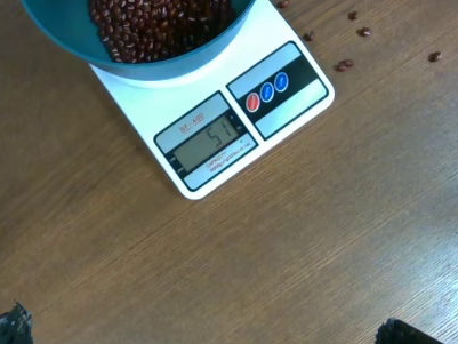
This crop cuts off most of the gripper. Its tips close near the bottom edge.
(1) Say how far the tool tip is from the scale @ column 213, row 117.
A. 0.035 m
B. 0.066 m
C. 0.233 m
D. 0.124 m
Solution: C.
